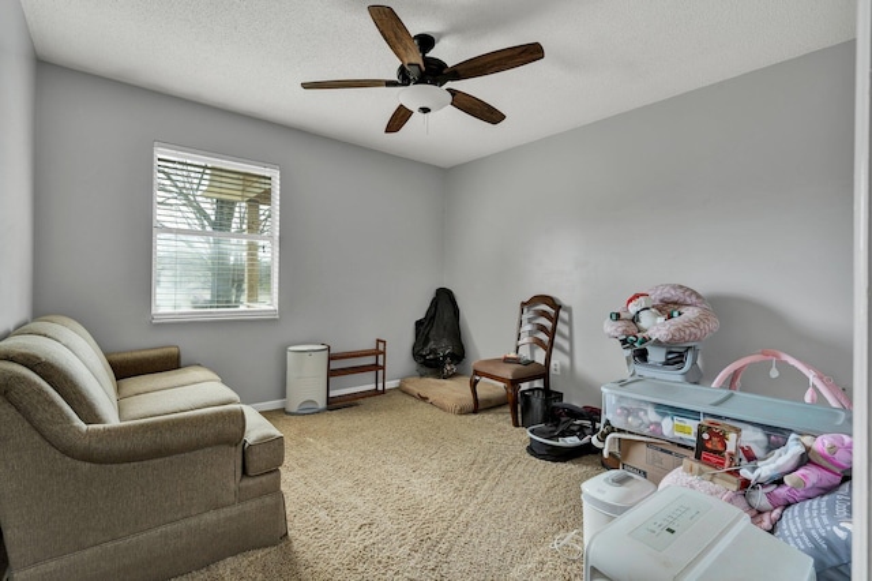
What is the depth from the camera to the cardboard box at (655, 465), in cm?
210.9
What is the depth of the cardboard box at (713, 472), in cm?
153.8
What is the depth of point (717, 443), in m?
1.62
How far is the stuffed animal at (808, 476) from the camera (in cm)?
137.5
